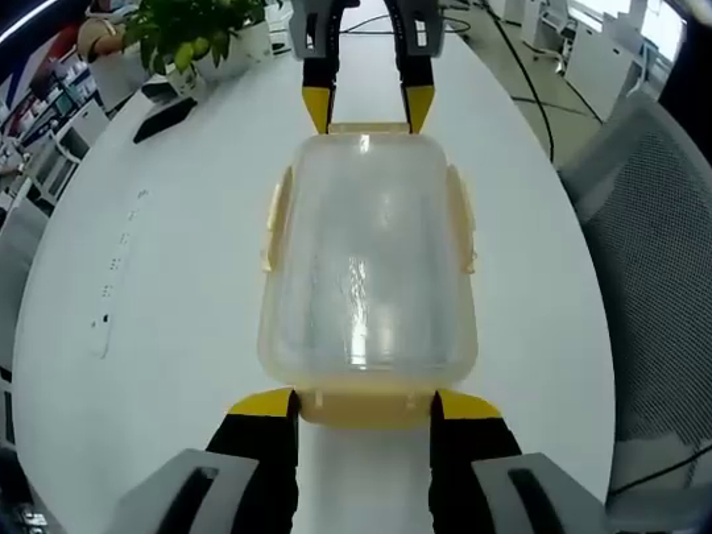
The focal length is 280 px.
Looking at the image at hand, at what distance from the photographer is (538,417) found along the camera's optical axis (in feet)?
0.548

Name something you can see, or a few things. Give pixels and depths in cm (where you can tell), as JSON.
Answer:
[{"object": "white table", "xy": [148, 319], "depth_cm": 24.6}, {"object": "clear plastic container", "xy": [368, 267]}, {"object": "potted plant", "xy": [199, 15]}, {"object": "grey mesh chair", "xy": [682, 280]}]

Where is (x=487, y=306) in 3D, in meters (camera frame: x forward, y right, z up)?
(0.214, 0.109, -0.034)

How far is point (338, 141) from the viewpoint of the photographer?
18.9cm

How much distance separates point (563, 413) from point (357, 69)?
1.873ft

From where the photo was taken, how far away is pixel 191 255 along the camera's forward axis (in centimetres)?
27.4

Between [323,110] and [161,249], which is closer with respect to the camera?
[323,110]

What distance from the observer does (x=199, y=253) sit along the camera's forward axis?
0.273 meters

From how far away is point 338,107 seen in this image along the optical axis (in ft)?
1.174

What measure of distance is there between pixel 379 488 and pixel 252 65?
74.1 cm

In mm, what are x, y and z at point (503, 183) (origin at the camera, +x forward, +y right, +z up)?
(267, 161, 91)

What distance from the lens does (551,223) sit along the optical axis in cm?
24.0

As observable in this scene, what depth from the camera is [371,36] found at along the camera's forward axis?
50.2cm

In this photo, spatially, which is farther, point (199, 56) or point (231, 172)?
point (199, 56)

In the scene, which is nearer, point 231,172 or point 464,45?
point 231,172

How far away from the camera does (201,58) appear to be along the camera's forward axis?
38.9 cm

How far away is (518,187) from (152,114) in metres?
0.816

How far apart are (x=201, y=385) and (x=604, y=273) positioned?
45.3 cm
